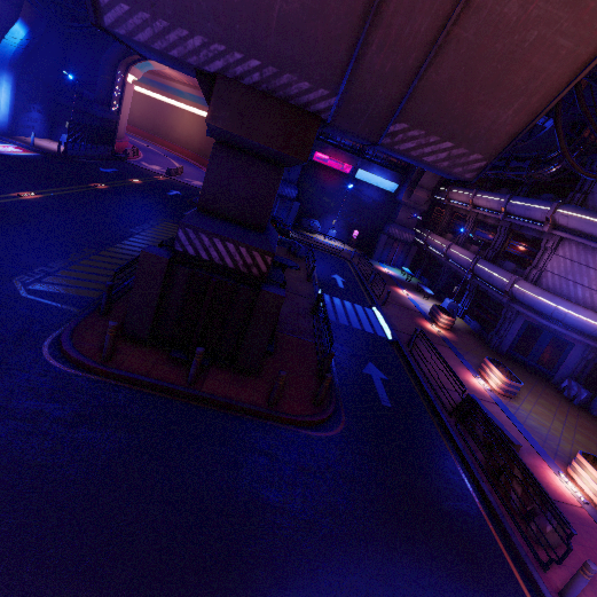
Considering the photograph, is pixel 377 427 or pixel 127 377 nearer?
pixel 127 377

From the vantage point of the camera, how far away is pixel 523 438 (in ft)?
43.7

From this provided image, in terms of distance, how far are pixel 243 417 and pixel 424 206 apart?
32.3 metres

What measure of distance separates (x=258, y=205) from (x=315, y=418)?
20.4 ft

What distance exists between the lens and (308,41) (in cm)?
773

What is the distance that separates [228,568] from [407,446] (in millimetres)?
6405

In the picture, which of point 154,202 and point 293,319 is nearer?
point 293,319

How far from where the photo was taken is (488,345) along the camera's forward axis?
2300 cm

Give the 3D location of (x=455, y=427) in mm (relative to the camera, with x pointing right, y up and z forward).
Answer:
(5412, -4441, 12378)

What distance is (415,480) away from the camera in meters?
9.63

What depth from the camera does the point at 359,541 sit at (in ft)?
24.5

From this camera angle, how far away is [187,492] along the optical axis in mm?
7262

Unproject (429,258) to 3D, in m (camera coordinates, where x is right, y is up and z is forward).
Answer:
(13.06, 4.00, 35.72)

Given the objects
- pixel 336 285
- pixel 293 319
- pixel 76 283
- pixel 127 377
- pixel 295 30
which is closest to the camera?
pixel 295 30

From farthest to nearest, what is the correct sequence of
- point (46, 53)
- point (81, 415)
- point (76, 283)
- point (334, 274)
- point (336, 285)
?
point (46, 53), point (334, 274), point (336, 285), point (76, 283), point (81, 415)

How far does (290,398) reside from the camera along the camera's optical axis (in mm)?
10793

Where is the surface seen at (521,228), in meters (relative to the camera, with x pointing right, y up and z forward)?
(15.08, 4.71, 23.79)

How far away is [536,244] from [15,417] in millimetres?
25858

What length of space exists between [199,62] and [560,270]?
20.7m

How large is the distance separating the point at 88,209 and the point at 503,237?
2645 cm

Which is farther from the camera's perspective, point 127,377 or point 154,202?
point 154,202

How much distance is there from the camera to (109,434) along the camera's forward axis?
7887mm

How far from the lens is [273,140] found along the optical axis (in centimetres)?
943
